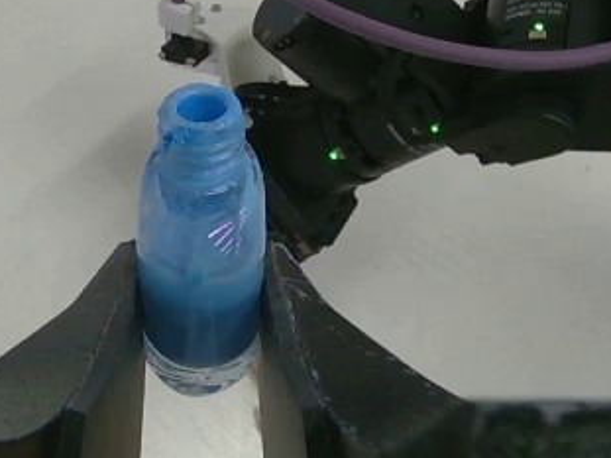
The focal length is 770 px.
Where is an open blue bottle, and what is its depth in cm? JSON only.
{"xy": [201, 199], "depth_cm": 10.6}
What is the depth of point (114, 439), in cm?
9.2
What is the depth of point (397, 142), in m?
0.383
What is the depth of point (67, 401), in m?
0.077
